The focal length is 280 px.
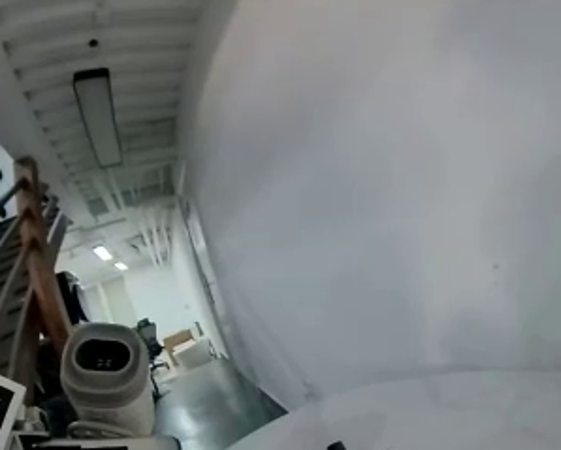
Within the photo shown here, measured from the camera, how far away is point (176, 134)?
9.369ft

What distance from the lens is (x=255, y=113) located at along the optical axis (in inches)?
42.32

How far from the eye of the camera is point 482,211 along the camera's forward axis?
35.4cm

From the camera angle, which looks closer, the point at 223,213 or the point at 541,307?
the point at 541,307

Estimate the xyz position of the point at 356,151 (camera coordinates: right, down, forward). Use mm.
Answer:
(152, -160, 605)

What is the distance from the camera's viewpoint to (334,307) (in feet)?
2.648

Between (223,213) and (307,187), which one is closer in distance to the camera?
(307,187)

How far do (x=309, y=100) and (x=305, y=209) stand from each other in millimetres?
292

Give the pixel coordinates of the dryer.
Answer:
[108, 373]

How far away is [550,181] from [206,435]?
2546mm

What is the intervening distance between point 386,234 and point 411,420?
373 mm

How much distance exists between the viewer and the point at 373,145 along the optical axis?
557 millimetres

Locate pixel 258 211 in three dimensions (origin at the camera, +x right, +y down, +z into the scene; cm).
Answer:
(-8.6, -5.2, 120.0)

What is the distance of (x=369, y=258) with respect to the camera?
0.617 metres

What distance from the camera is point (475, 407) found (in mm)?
229

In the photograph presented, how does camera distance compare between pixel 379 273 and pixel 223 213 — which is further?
pixel 223 213

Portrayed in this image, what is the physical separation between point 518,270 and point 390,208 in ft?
0.904

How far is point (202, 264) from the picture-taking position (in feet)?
9.676
